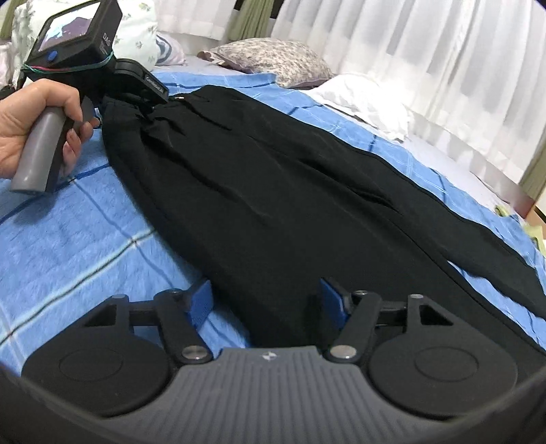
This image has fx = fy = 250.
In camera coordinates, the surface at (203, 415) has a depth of 1.5 in.
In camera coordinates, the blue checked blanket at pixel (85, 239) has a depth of 5.8 in.
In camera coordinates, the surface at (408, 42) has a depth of 42.4 in.
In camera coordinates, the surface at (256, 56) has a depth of 36.8 in.
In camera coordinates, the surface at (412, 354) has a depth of 2.0 in.
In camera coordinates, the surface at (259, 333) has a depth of 5.2 in.
